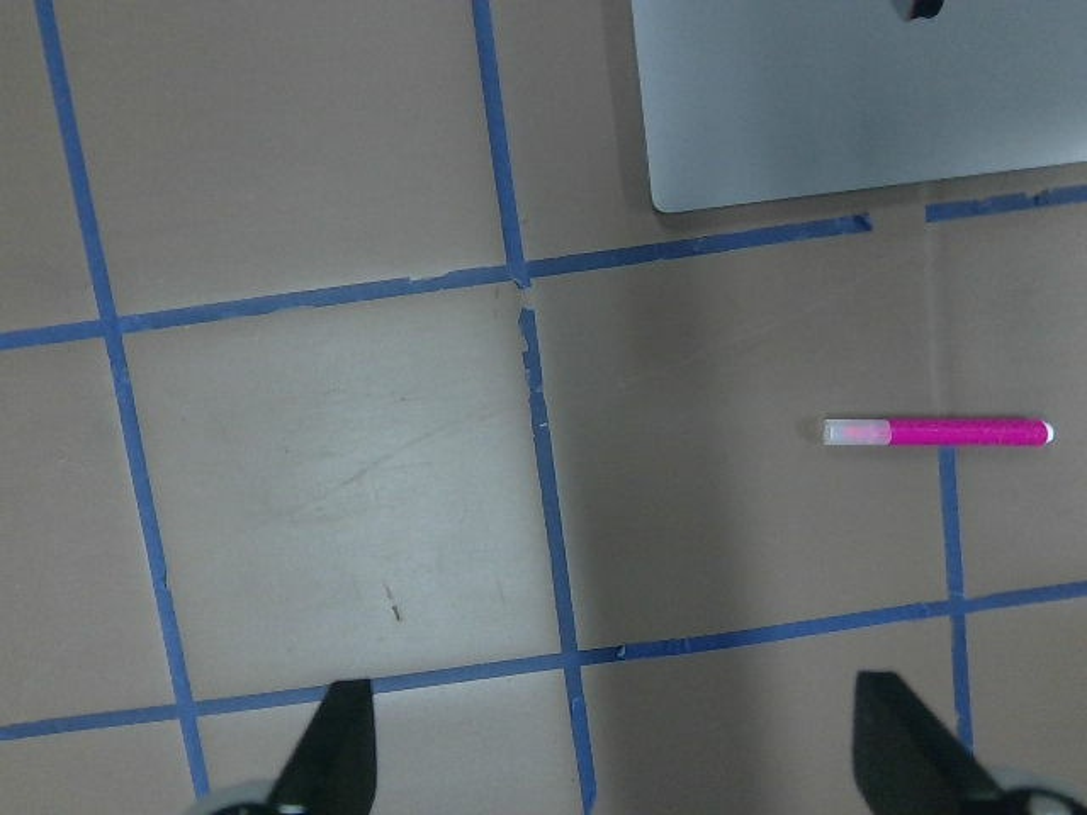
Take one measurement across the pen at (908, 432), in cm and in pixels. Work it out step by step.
Actual span ≈ 13.5 cm
Edge pixels: (822, 432), (1053, 432)
Span in the image = 1053 − 822 = 231 px
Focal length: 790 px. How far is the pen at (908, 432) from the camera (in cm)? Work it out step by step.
Distance from the camera = focal length × actual span ÷ span in the image = 790 × 13.5 ÷ 231 = 46.2 cm
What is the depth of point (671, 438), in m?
0.473
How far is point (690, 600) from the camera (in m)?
0.486
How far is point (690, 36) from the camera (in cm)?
43.4
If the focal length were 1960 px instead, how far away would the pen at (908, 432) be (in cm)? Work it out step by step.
Distance from the camera = focal length × actual span ÷ span in the image = 1960 × 13.5 ÷ 231 = 114.5 cm
